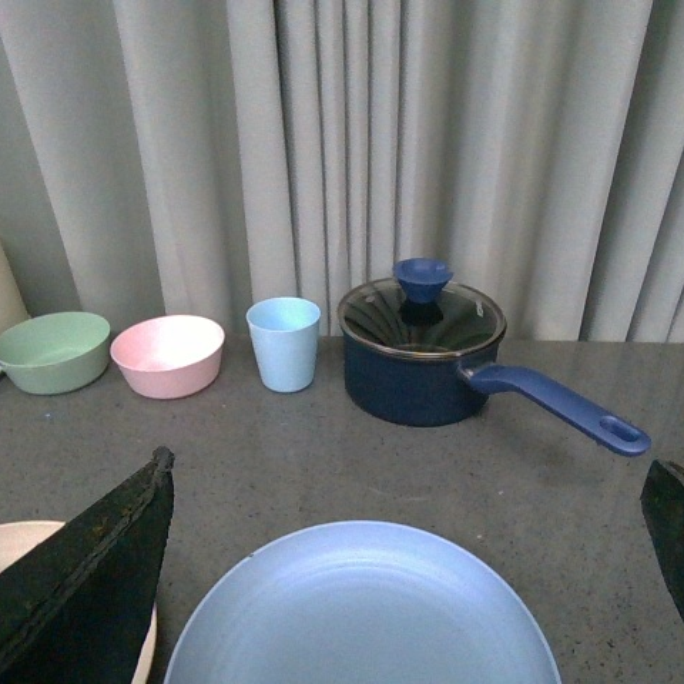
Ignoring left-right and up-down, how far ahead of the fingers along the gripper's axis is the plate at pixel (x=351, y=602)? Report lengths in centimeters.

Approx. 17 centimeters

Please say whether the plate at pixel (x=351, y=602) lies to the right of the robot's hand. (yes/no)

No

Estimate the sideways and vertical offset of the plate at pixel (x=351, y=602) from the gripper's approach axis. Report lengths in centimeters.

Left 1 centimeter / down 27 centimeters

